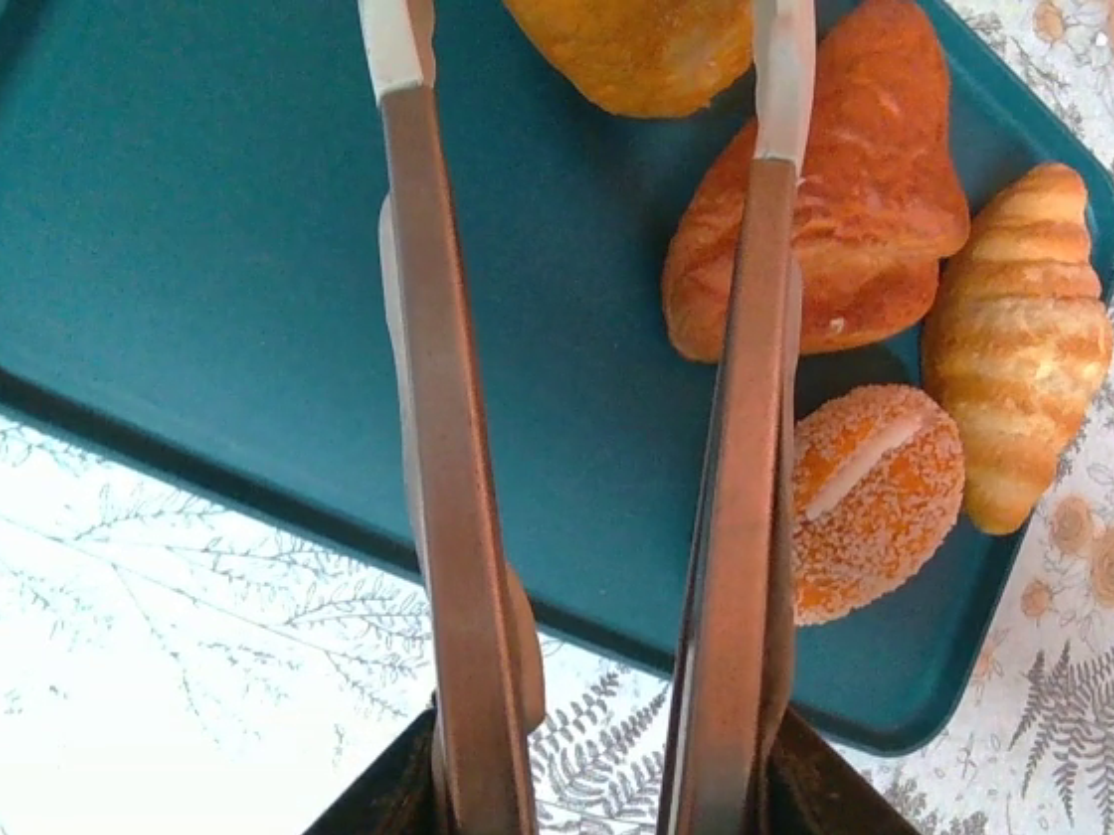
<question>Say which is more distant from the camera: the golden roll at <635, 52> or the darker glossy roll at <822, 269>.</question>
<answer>the darker glossy roll</answer>
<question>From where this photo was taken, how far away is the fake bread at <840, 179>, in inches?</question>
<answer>9.0 in</answer>
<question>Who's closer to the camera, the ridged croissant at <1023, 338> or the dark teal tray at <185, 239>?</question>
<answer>the dark teal tray</answer>
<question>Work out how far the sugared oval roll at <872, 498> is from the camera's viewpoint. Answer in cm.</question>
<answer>23.6 cm</answer>
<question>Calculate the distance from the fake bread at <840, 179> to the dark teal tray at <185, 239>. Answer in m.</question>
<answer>0.186 m</answer>
